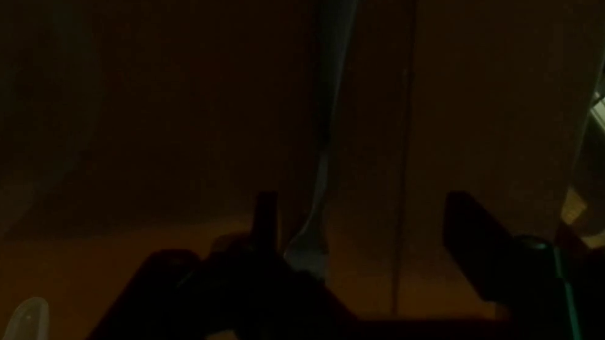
What depth does the camera see the surface at column 0, row 64 at? Answer: Roughly 0.154 m
What depth does the camera see the surface at column 105, row 203 at? Answer: Roughly 0.188 m
What depth does the camera see the surface at column 434, row 192 at? Answer: Roughly 0.212 m
